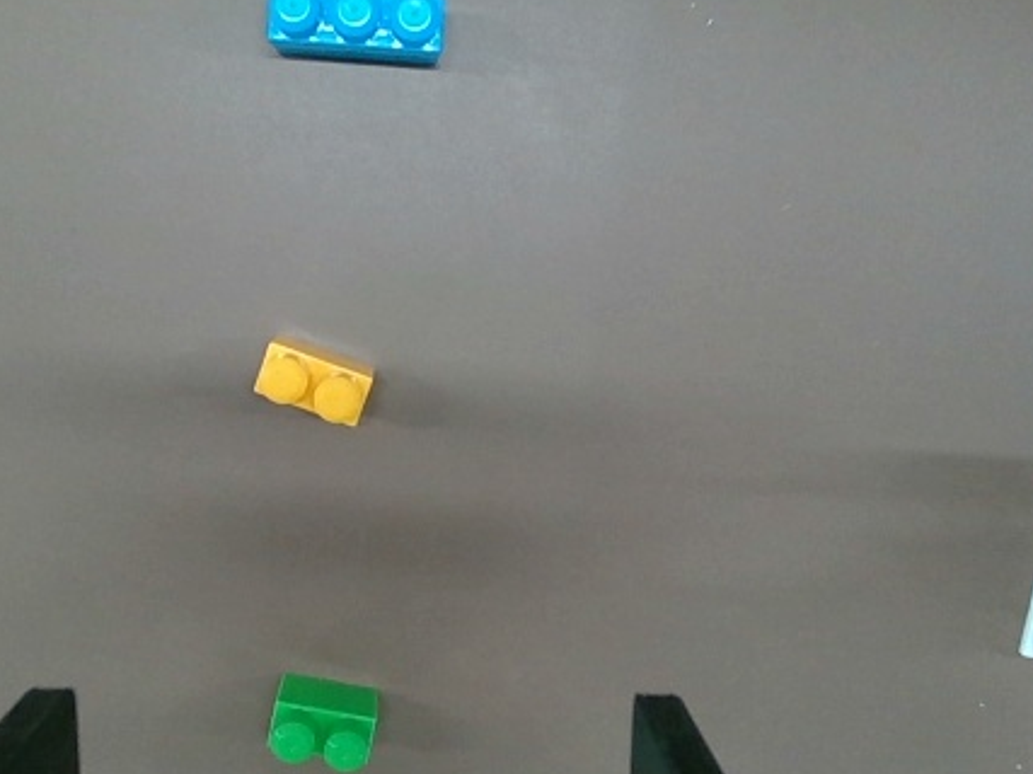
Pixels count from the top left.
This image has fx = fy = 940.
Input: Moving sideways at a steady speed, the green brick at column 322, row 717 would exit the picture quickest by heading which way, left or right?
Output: Left.
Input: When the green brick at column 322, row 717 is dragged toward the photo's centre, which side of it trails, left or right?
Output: Left.
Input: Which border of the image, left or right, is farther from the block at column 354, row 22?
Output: Right.
